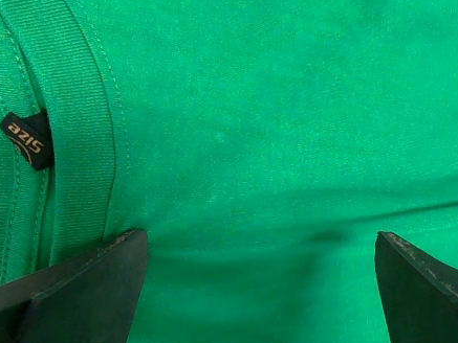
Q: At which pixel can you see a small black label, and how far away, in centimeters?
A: (x=28, y=139), 12.4cm
